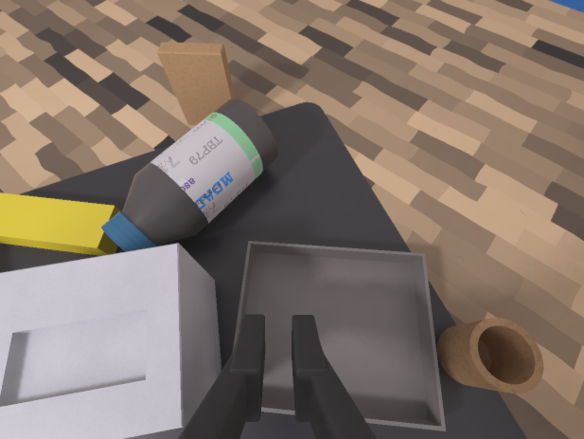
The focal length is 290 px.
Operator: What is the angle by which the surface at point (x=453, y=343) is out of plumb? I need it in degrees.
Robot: 1 deg
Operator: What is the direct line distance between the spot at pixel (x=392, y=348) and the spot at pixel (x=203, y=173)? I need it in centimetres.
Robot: 15 centimeters
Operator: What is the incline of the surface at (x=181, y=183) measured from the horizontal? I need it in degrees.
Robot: 27 deg
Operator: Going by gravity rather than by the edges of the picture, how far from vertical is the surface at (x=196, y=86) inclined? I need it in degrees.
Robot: 0 deg
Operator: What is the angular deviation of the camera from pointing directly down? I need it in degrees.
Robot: 26 deg
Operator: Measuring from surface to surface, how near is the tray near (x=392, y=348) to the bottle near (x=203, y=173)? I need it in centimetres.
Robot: 3 centimeters
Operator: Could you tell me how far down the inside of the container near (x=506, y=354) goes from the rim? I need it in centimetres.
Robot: 3 centimeters
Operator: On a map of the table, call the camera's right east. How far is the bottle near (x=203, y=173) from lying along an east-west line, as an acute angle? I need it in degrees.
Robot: 50 deg
